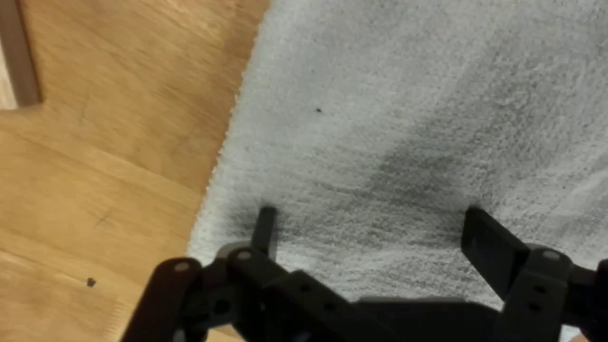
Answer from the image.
Weighing pixel (12, 200) against pixel (166, 277) for camera distance, the nearer is pixel (166, 277).
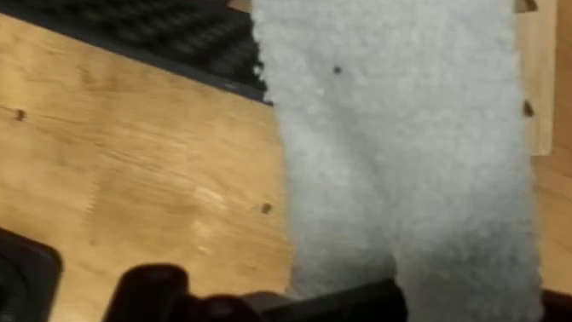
Weighing pixel (131, 168) against pixel (512, 134) for camera distance, the nearer is pixel (512, 134).
